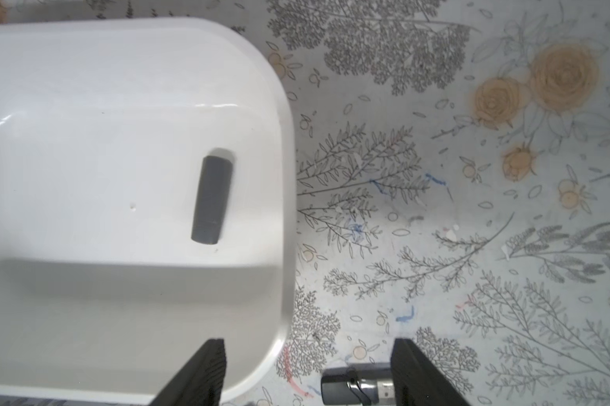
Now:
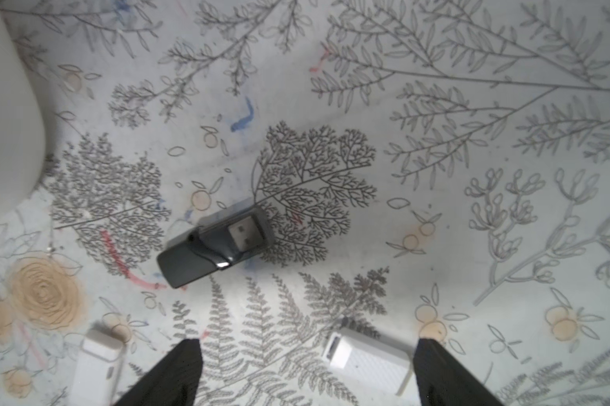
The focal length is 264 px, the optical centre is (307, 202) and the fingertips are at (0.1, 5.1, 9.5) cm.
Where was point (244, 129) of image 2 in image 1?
[404, 322]
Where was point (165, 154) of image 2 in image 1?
[348, 317]
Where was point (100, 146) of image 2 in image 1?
[308, 296]
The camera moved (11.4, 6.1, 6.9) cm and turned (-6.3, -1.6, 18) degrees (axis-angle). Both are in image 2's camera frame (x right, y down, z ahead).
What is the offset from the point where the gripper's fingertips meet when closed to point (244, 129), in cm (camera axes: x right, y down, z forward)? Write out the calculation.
Match in image 1: (404, 322)
Lens distortion: small
Without the rotation = (404, 322) rotated by (6.3, 1.6, -18) degrees = (436, 255)
Disparity in x = 436 - 244 = 192 px
Pixels from centre = 436 - 307 = 129 px
Depth = (focal length * move right - pixels from centre * move ahead) / disparity = (264 * 11.4 - 129 * 6.9) / 192 = (3009.6 - 890.1) / 192 = 2119.5 / 192 = 11.0 cm
Right of the camera ≈ -2.7 cm
Down from the camera ≈ -2.8 cm
From the fingertips = (right, down, depth) - fingertips = (-2.7, -2.8, 11.0) - (0.1, 5.1, 9.5) = (-2.8, -7.9, 1.5) cm
Between the fingers? no
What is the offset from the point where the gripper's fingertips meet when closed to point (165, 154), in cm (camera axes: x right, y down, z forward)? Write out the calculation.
Match in image 1: (348, 317)
Lens distortion: small
Without the rotation = (348, 317) rotated by (6.3, 1.6, -18) degrees = (382, 266)
Disparity in x = 382 - 165 = 217 px
Pixels from centre = 382 - 307 = 75 px
Depth = (focal length * move right - pixels from centre * move ahead) / disparity = (264 * 11.4 - 75 * 6.9) / 217 = (3009.6 - 517.5) / 217 = 2492.1 / 217 = 11.5 cm
Right of the camera = (x - centre x) * depth / focal length = (165 - 307) * 11.5 / 264 = -6.2 cm
Down from the camera = (y - centre y) * depth / focal length = (154 - 202) * 11.5 / 264 = -2.1 cm
From the fingertips = (right, down, depth) - fingertips = (-6.2, -2.1, 11.5) - (0.1, 5.1, 9.5) = (-6.3, -7.2, 2.0) cm
Between the fingers? no
